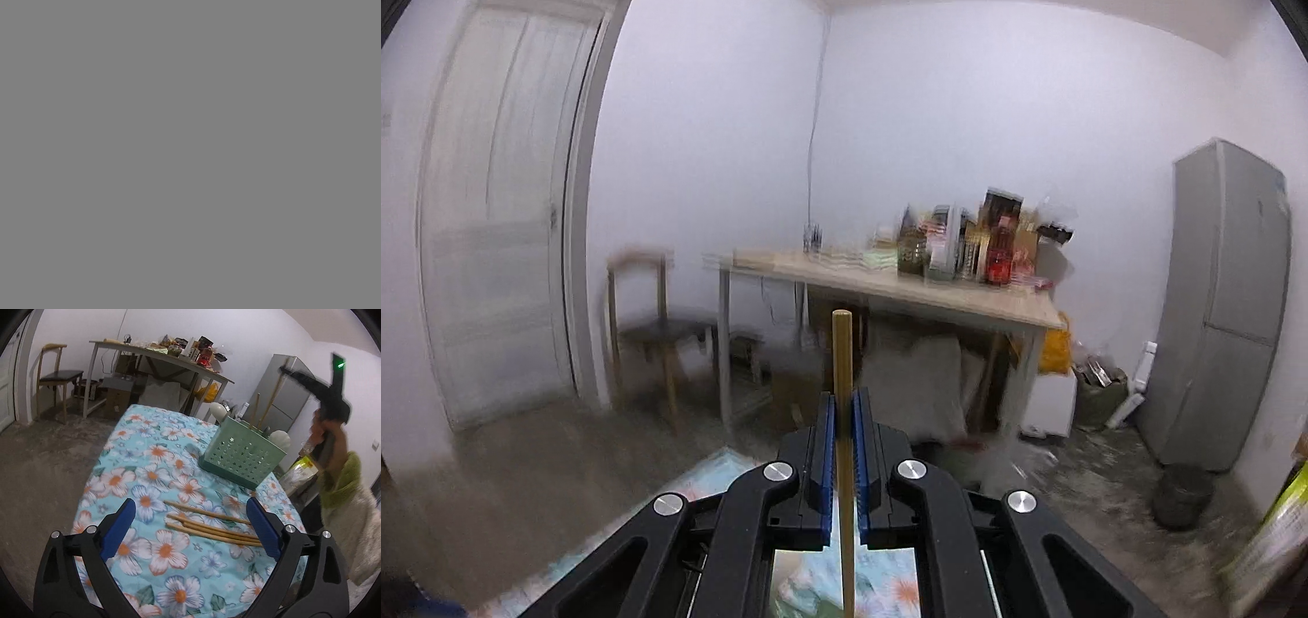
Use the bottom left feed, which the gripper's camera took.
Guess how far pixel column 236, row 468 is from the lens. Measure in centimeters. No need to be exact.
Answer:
That's 35cm.
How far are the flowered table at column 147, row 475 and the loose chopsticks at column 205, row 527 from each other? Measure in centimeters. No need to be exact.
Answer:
Around 13cm, point to point.
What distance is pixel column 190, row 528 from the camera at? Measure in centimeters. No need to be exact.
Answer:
It's about 22cm away.
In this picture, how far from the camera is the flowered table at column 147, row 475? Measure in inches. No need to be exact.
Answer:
It's 10in away.
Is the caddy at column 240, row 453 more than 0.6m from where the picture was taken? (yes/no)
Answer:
No.
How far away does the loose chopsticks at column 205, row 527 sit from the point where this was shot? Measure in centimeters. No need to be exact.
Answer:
Close to 23cm.
